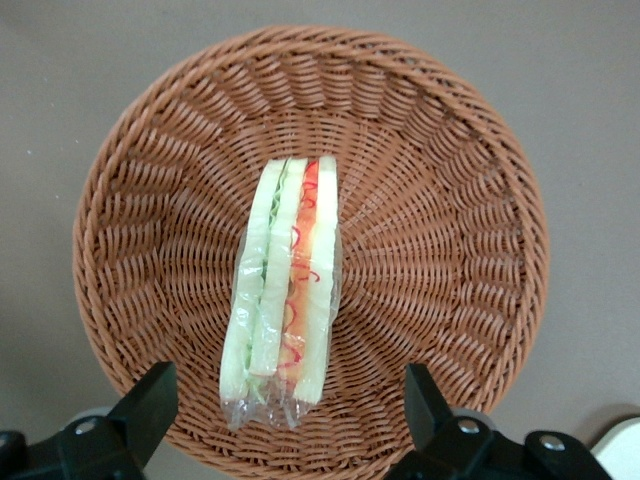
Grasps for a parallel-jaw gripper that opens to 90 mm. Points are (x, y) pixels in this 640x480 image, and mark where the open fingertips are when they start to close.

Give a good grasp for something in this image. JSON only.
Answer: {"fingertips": [[209, 307], [356, 295]]}

